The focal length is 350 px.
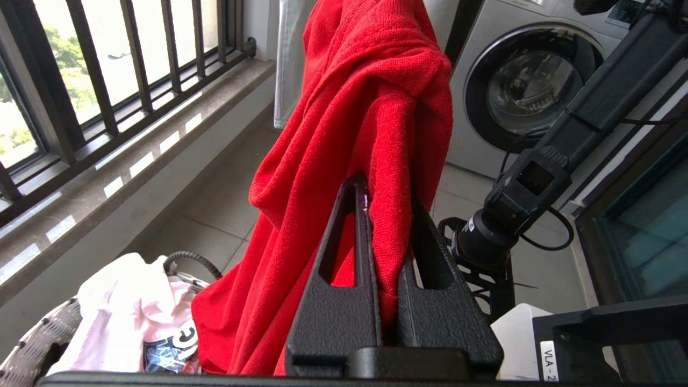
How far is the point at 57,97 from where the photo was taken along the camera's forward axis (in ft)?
2.384

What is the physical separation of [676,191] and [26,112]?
6.382ft

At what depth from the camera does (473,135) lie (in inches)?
60.44

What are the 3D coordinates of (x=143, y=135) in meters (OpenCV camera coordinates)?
(-0.564, -0.179, 0.976)

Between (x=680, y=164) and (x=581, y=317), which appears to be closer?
(x=581, y=317)

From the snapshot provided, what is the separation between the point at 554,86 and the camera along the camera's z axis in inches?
52.20

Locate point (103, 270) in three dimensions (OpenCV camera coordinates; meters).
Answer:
(-0.420, 0.126, 0.604)

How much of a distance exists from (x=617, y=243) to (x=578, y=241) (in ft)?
0.440

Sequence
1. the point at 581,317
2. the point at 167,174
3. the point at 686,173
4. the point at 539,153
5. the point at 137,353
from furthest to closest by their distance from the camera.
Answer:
the point at 686,173
the point at 167,174
the point at 137,353
the point at 539,153
the point at 581,317

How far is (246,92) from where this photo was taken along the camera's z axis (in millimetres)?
1333

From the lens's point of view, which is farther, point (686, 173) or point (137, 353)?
point (686, 173)

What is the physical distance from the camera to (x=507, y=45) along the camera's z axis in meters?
1.242

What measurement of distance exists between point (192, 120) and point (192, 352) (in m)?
0.762

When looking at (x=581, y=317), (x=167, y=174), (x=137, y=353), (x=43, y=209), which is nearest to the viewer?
(x=581, y=317)

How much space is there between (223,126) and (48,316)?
32.68 inches

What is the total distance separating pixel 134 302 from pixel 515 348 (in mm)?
570

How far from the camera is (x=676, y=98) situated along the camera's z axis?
1.186 m

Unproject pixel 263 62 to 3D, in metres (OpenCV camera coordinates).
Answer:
(-0.339, -0.576, 1.466)

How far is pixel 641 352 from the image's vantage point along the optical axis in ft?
3.447

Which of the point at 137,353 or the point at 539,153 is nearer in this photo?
the point at 539,153

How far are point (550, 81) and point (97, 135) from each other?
1.504 m

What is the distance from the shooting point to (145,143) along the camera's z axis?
38.19 inches

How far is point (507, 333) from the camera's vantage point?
32.9 centimetres
